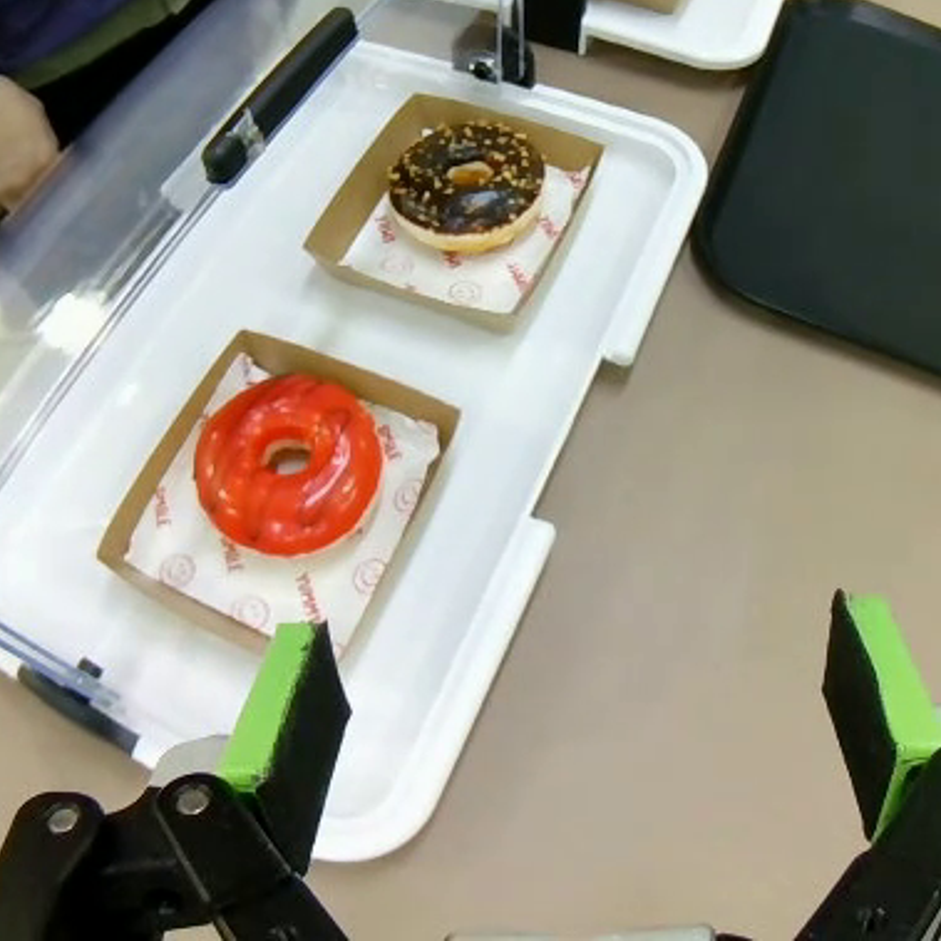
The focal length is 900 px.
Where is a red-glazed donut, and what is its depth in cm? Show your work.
Pixel: (274, 512)
Opposite edges: (194, 465), (381, 465)
Size in the image = 381 − 194 = 187 px
Real size ≈ 9.0 cm
Depth = focal length × real size / size in the image = 900 × 9.0 / 187 = 43.3 cm
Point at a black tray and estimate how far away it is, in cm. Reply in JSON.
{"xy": [892, 207], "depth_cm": 55.6}
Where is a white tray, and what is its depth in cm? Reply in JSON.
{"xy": [428, 649], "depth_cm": 39.6}
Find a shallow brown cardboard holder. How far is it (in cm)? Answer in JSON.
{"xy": [274, 356], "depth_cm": 46.0}
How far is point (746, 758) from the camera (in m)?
0.374
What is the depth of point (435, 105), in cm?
56.0
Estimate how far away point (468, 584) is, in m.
0.413
